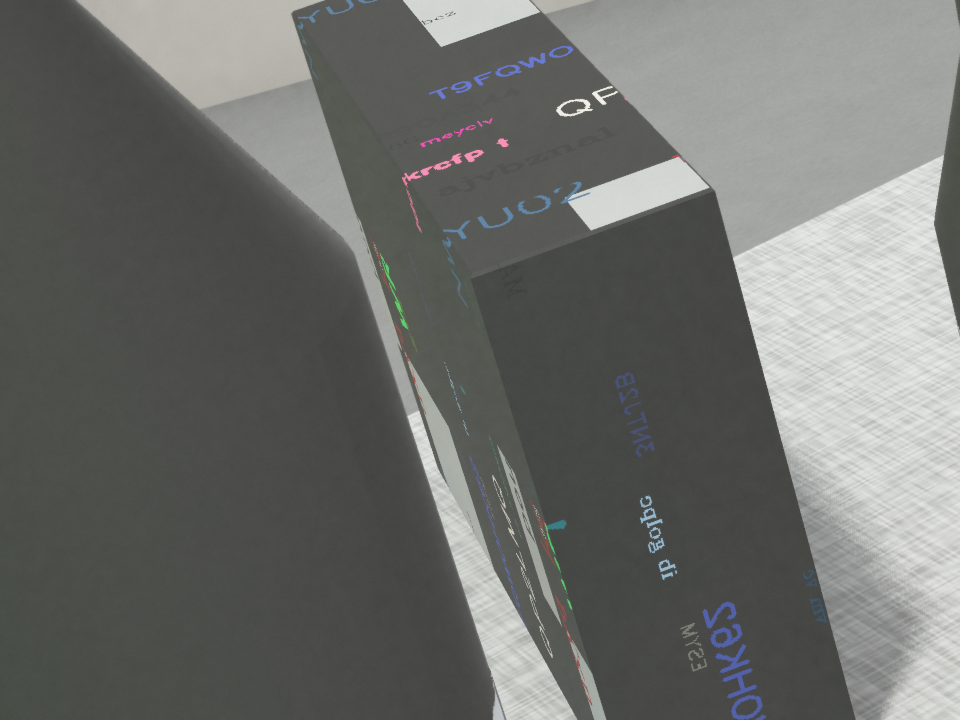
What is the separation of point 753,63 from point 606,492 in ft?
8.998

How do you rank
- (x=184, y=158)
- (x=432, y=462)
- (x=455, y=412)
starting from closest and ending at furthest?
(x=184, y=158) < (x=455, y=412) < (x=432, y=462)

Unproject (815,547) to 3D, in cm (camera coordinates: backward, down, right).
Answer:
(-81.1, 5.0, 9.0)

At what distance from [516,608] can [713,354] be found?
0.171m

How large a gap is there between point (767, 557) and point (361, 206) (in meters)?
0.204

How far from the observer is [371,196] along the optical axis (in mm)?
808

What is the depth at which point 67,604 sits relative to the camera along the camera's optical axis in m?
0.430

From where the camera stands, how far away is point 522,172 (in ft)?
2.279

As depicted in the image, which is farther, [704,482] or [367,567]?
[704,482]

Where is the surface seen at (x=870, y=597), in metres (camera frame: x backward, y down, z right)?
(-0.781, 0.061, 0.101)

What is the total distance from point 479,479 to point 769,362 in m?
0.153

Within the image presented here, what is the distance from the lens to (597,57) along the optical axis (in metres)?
3.537

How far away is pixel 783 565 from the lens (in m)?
0.696

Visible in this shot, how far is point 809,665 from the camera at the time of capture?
2.320 ft

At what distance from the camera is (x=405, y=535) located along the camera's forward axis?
45.8 centimetres

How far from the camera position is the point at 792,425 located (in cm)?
87.6

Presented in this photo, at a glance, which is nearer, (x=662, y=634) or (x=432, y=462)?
(x=662, y=634)

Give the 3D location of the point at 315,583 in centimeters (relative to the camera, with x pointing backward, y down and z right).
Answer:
(-44.1, 3.3, -2.4)

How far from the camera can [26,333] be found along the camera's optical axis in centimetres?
42.2

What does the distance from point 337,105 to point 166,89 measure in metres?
0.366

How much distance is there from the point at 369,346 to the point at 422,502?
0.028 m

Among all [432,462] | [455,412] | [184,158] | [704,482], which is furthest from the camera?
[432,462]
